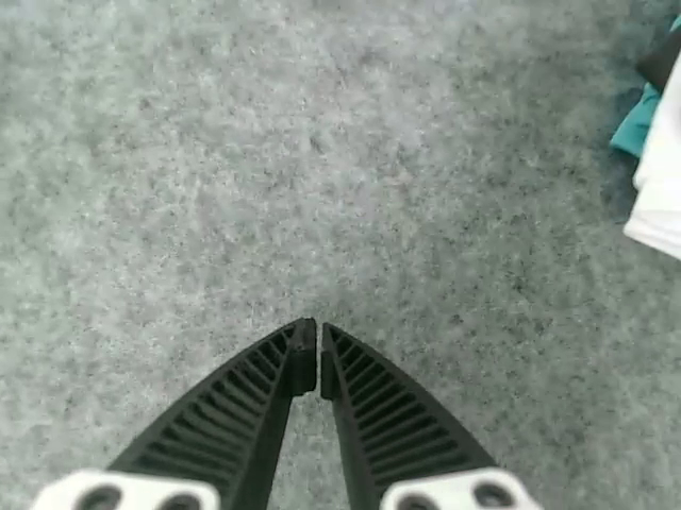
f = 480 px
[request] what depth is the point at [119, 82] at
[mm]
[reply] 148
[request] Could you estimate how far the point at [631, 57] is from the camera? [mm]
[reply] 148
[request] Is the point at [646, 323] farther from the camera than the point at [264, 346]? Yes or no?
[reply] Yes
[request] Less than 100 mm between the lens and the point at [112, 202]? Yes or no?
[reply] No
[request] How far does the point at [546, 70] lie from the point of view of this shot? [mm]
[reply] 148
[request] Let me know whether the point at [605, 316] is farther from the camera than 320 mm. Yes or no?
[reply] No
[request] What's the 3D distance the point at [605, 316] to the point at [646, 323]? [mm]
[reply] 12
